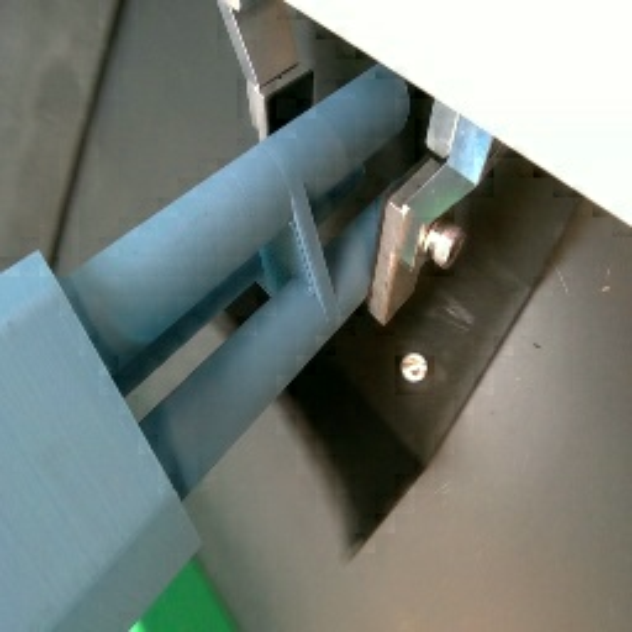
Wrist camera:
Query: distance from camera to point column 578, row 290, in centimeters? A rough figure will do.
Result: 15 centimeters
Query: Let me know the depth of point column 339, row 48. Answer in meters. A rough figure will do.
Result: 0.20 meters
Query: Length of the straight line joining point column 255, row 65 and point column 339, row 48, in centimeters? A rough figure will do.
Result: 8 centimeters
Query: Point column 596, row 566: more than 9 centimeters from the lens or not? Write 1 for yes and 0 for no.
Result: 1
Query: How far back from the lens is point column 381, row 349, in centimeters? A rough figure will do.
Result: 18 centimeters
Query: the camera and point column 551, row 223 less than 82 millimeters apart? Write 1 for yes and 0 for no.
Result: 0
